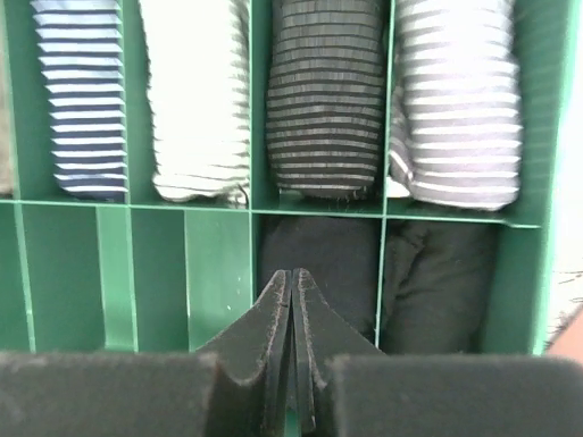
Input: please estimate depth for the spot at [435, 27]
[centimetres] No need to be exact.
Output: 19 cm
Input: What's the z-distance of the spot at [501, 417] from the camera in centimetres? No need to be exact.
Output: 3 cm
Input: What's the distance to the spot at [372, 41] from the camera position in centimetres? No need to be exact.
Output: 20 cm
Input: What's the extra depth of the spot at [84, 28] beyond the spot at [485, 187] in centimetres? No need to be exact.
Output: 3 cm
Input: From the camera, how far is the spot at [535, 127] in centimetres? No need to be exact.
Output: 18 cm
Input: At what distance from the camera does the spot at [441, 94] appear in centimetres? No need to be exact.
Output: 19 cm
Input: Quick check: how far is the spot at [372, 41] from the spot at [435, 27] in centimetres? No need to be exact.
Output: 3 cm
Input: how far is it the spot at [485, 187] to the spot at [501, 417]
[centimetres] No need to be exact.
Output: 17 cm
